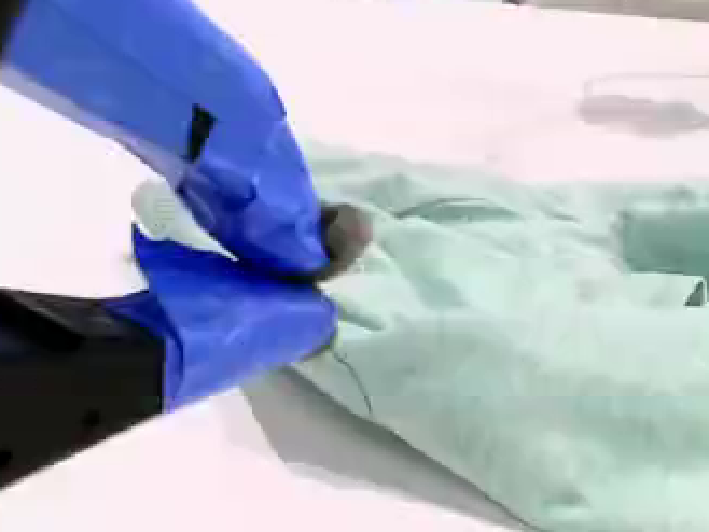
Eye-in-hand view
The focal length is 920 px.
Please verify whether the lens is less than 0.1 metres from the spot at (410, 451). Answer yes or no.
no
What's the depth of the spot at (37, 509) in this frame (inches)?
Close to 7.2 inches.
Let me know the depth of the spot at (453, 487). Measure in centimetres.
Roughly 18.2 centimetres.
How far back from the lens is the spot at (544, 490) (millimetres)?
That's 172 millimetres.
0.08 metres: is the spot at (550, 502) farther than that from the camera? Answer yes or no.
yes
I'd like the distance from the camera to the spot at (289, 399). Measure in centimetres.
The depth is 21.3 centimetres.
